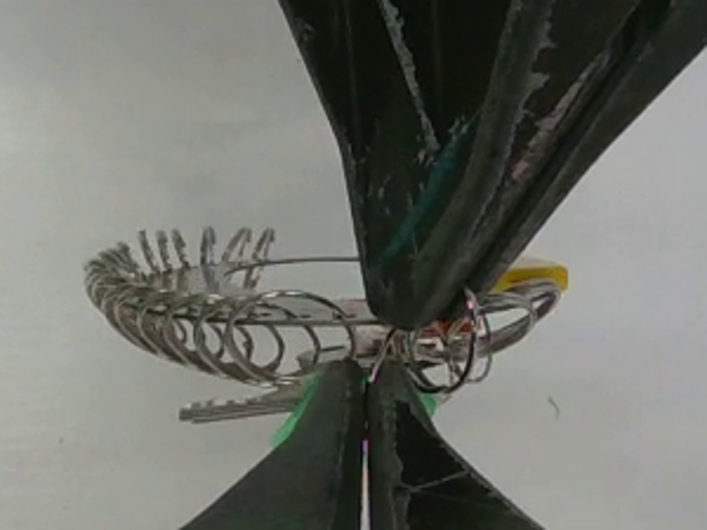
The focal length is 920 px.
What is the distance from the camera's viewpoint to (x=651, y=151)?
1.351 feet

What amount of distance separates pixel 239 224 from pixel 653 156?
196 mm

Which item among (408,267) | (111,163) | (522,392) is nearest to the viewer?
(408,267)

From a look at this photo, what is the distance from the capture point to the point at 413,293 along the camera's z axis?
0.13 meters

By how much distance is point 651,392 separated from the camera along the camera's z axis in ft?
1.34

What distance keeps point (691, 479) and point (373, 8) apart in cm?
35.5

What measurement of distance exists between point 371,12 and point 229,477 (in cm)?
24.1

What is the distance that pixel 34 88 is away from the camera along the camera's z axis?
1.021ft

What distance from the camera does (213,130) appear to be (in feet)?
1.10

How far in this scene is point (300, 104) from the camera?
0.35 meters

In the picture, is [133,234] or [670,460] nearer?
[133,234]

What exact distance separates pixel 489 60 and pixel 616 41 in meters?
0.01

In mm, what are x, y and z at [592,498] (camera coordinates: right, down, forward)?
(104, 101, 395)

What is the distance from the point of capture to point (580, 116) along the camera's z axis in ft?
0.36

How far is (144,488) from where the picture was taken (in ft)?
1.06

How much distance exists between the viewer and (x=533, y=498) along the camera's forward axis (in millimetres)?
383

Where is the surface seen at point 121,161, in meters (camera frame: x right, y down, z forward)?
(-0.080, -0.036, 0.322)

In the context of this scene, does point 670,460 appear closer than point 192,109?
No

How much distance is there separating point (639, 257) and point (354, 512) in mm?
345

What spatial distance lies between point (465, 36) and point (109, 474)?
25.2cm

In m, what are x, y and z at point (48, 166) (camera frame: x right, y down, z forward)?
(-0.103, -0.033, 0.313)

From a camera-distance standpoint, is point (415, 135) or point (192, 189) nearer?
point (415, 135)

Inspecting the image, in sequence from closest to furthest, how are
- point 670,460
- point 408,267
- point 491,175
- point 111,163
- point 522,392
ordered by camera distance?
point 491,175 → point 408,267 → point 111,163 → point 522,392 → point 670,460
